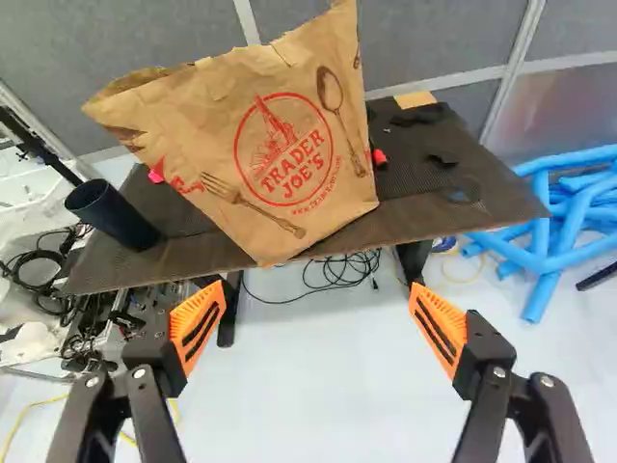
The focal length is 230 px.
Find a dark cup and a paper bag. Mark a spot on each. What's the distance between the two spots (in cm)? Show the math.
Dark cup: pixel (119, 212), depth ≈ 47.8 cm
Paper bag: pixel (254, 130), depth ≈ 35.8 cm
Offset across the image ≈ 33.6 cm
Depth offset = 47.8 - 35.8 = 12.0 cm
Distance = sqrt(offset across the image^2 + depth offset^2) = sqrt(33.6^2 + 12.0^2) = 35.7 cm
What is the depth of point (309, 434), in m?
0.81
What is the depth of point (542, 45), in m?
0.73
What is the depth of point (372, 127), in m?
0.72
